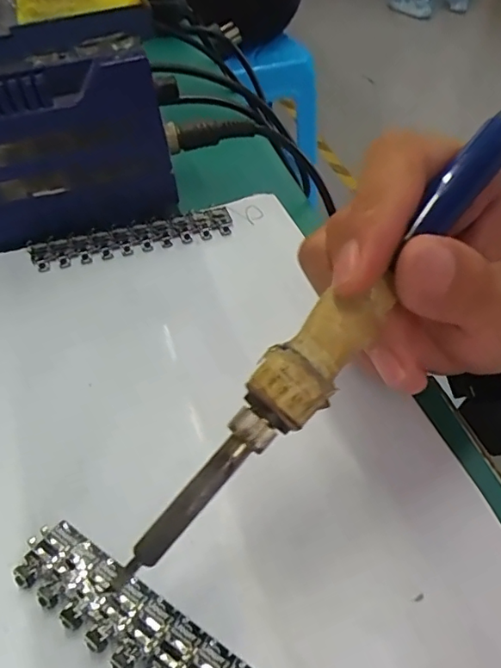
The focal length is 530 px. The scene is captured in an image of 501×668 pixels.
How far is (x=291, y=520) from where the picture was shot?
19.2 centimetres

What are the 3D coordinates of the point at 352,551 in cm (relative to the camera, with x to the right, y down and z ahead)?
(3.6, 7.7, 18.8)

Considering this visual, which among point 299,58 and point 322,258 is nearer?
point 322,258

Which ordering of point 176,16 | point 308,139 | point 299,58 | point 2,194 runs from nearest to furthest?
point 2,194
point 176,16
point 299,58
point 308,139

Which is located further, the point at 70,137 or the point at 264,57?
the point at 264,57

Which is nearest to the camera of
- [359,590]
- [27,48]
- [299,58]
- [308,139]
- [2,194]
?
[359,590]

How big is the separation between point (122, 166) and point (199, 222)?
0.050 meters

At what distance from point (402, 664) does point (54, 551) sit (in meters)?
0.120

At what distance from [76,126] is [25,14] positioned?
62 mm

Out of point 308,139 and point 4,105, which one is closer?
point 4,105

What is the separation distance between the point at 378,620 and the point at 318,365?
92mm

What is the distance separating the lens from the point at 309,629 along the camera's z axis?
172 millimetres

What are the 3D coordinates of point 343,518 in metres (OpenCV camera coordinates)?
(0.034, 0.067, 0.194)

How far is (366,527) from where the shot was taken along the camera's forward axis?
0.192m

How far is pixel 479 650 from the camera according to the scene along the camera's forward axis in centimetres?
16.7

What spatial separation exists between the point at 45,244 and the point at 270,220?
0.410ft

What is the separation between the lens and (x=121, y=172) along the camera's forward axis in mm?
276

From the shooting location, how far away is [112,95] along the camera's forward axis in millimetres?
247

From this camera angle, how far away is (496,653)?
16.6 cm

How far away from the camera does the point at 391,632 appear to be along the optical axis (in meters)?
0.172

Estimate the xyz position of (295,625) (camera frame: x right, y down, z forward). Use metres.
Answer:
(0.015, 0.095, 0.173)

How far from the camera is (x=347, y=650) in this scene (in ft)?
0.553

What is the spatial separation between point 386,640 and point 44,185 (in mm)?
248
